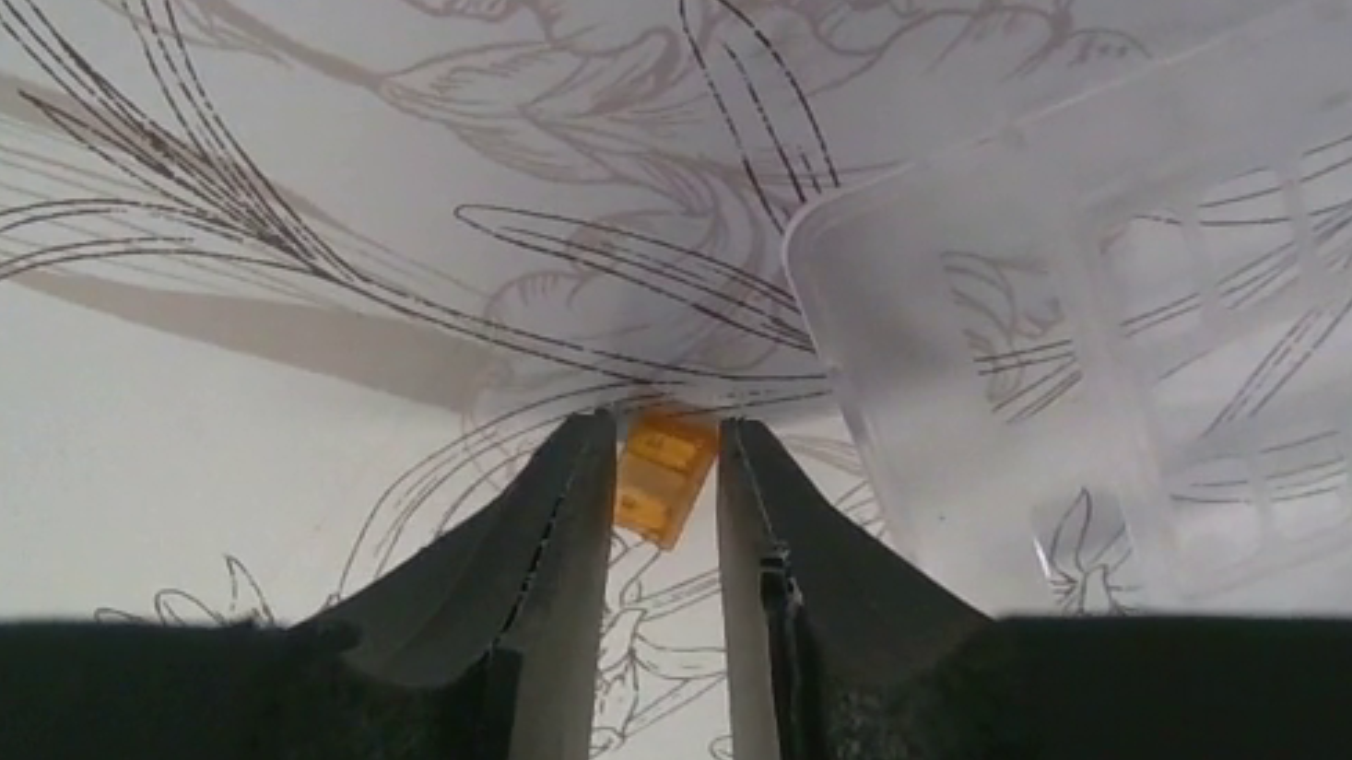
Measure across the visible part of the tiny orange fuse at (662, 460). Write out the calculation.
Actual size ≈ 1.9 cm
Endpoints: (638, 535), (679, 412)
Size in the image = √((679 − 638)² + (535 − 412)²) = 130 px
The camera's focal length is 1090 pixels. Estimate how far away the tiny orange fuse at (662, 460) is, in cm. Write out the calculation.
Distance from the camera = focal length × actual size / size in the image = 1090 × 1.9 / 130 = 15.9 cm
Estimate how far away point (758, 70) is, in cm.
14.2
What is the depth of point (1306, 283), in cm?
15.5
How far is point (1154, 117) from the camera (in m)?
0.15
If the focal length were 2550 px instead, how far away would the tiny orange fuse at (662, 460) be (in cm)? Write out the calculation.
Distance from the camera = focal length × actual size / size in the image = 2550 × 1.9 / 130 = 37.3 cm
